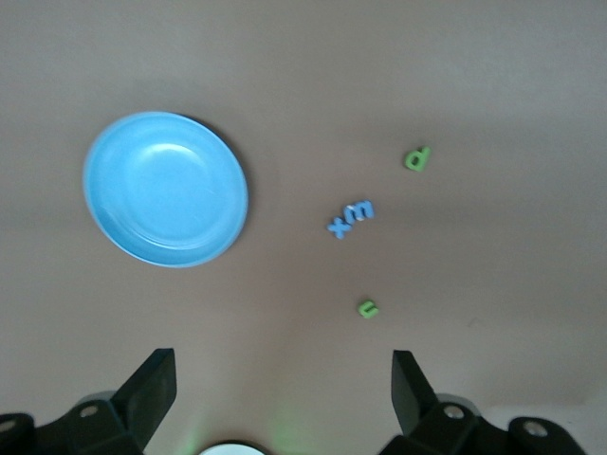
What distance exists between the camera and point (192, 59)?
43.0 centimetres

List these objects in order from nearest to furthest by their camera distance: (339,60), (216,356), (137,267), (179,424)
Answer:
(339,60) < (137,267) < (216,356) < (179,424)

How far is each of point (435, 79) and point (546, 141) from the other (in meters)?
0.18

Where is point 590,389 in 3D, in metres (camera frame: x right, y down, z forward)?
(0.495, 0.275, 0.637)

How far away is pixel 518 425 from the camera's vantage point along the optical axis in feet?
0.32

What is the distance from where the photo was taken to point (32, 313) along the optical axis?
0.54m

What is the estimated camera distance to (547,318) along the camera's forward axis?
0.58m

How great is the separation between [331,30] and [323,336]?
0.42m

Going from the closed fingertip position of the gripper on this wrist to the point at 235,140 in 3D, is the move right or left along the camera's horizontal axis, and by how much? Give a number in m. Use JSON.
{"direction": "left", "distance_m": 0.079}

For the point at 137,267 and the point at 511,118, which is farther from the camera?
the point at 137,267

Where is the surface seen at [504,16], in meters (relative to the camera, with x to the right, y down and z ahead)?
(0.233, -0.253, 0.429)

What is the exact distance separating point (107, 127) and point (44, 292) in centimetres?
26.5

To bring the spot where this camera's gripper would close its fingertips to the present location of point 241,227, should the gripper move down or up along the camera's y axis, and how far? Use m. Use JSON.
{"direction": "up", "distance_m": 0.068}

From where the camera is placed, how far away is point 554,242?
534 mm

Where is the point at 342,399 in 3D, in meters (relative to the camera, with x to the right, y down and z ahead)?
(0.062, 0.285, 0.621)

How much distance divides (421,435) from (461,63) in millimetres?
464

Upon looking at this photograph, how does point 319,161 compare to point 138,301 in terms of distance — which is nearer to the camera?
point 319,161

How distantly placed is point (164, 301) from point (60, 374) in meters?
0.22

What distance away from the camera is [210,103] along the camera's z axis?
0.45 metres

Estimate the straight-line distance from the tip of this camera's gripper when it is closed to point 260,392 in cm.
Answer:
49.3

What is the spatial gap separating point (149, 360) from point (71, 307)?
496 mm

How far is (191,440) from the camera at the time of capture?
63.8 cm

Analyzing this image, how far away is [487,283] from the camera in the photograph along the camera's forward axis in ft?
1.81

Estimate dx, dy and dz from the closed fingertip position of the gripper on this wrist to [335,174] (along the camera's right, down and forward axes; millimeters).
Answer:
(48, -137, 321)

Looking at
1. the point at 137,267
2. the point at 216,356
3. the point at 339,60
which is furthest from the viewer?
the point at 216,356

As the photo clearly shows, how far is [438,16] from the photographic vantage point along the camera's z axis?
42.6 cm
